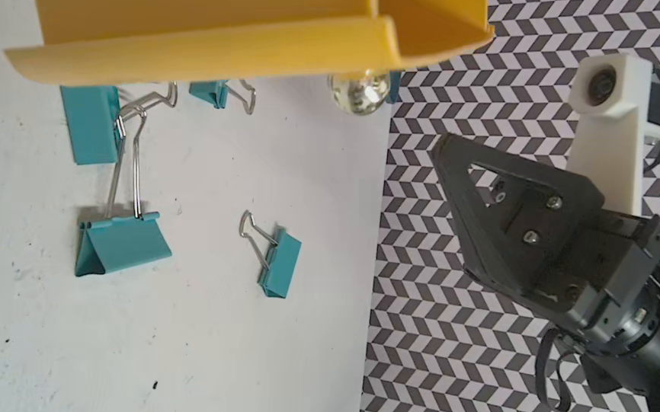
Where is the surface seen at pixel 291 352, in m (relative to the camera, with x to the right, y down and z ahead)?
(-0.042, 0.137, 0.525)

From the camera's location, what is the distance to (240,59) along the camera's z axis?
3.29 inches

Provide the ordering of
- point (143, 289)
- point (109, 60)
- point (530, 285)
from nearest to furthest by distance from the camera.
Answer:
point (109, 60)
point (530, 285)
point (143, 289)

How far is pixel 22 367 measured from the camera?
0.220 m

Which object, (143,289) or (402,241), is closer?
(143,289)

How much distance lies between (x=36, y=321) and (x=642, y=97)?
319mm

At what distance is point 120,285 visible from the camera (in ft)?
0.907

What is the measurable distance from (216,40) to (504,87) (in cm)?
82.4

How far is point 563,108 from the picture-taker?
31.87 inches

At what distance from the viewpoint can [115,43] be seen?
0.085 metres

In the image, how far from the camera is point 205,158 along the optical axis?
344 millimetres

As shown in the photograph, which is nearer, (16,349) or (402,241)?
(16,349)

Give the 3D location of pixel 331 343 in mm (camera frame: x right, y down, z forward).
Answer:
(-2, 156, 642)

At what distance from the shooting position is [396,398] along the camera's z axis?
0.855 meters

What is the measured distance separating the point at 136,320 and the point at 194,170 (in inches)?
3.87

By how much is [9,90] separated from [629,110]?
303mm

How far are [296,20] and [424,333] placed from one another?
0.812 metres

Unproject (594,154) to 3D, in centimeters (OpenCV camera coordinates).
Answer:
(14.4, -2.9, 30.4)

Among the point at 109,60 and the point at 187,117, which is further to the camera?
the point at 187,117

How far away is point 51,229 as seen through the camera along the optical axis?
22.7 cm

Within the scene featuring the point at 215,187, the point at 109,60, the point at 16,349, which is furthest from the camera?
the point at 215,187

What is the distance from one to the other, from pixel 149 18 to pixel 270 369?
0.427 meters

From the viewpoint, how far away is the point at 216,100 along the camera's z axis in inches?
13.41
